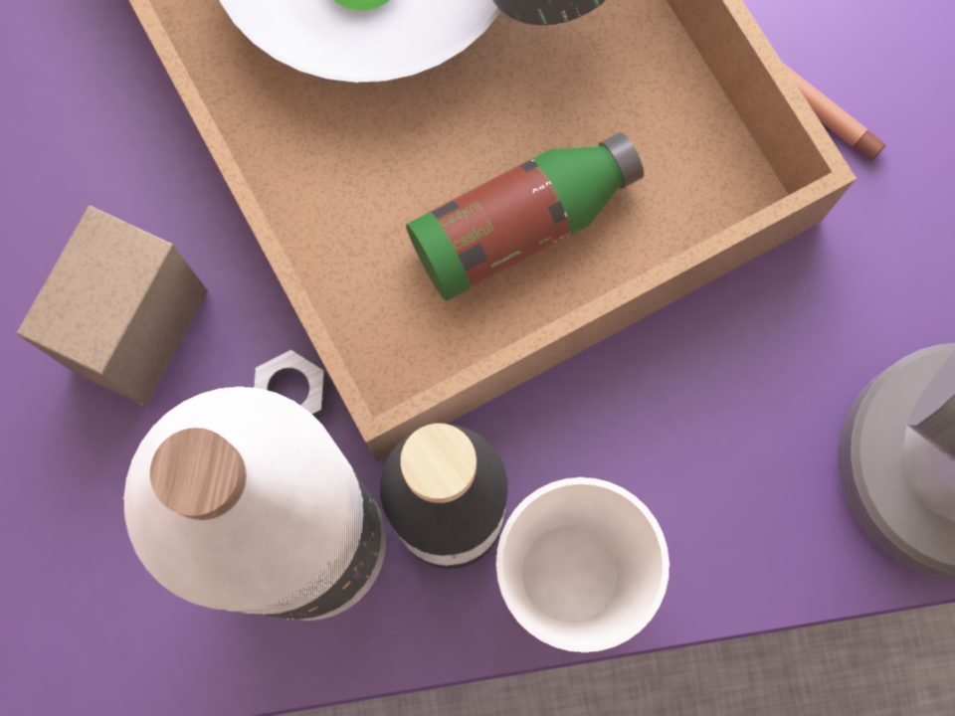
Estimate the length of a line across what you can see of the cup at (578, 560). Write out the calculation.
True span ≈ 8.4 cm
Edges: (521, 503), (644, 626)
Span in pixels = √((644 - 521)² + (626 - 503)²) = 174 px
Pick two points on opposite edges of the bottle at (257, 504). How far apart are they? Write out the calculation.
True span ≈ 8.6 cm
Edges: (242, 611), (273, 393)
Span in pixels = √((273 - 242)² + (611 - 393)²) = 220 px
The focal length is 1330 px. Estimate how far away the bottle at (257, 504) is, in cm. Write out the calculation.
Depth = focal length × true span / span in pixels = 1330 × 8.6 / 220 = 52.0 cm
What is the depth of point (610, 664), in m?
1.39
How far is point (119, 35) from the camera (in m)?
0.82
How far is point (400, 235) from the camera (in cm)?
78.6
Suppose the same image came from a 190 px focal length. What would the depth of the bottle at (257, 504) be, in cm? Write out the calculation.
Depth = focal length × true span / span in pixels = 190 × 8.6 / 220 = 7.4 cm
